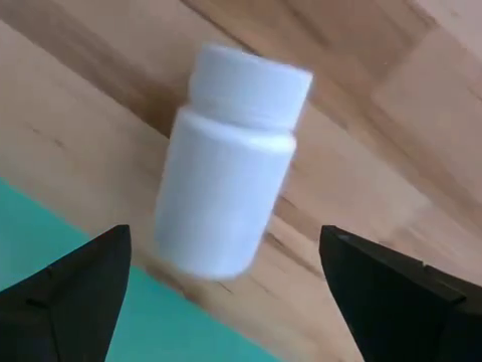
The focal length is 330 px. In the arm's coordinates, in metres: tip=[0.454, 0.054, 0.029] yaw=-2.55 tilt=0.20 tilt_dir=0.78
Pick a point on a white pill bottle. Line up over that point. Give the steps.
White pill bottle: pixel (230, 201)
Going straight down, the gripper lands at: (231, 236)
Offset right in the image: about -0.001 m
Offset up in the image: about 0.015 m
Image right, in the arm's axes = (cos(yaw), sin(yaw)) = (cos(-2.55), sin(-2.55)) = (-0.830, -0.558)
Image up, in the arm's axes = (-sin(yaw), cos(yaw)) = (0.558, -0.830)
Move = offset right * image right + offset up * image up = -0.001 * (-0.830, -0.558) + 0.015 * (0.558, -0.830) = (0.009, -0.012) m
Target = tip + move = (0.454, 0.054) + (0.009, -0.012) = (0.463, 0.042) m
Length of the move = sqrt(0.009^2 + (-0.012)^2) = 0.015 m
Lined up before the move (within 0.02 m)? 0.015 < 0.02, so yes
